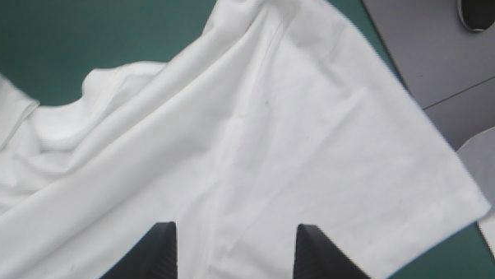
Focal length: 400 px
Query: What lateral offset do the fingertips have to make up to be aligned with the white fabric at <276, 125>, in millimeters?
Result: Around 31 mm right.
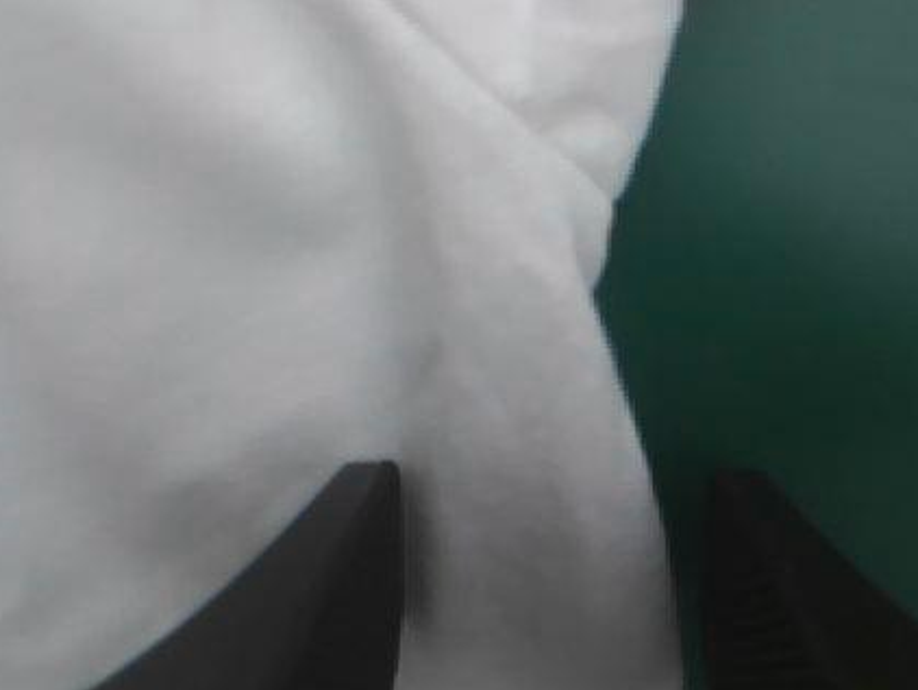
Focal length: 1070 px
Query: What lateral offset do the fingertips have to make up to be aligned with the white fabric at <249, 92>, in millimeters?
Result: Around 34 mm left.
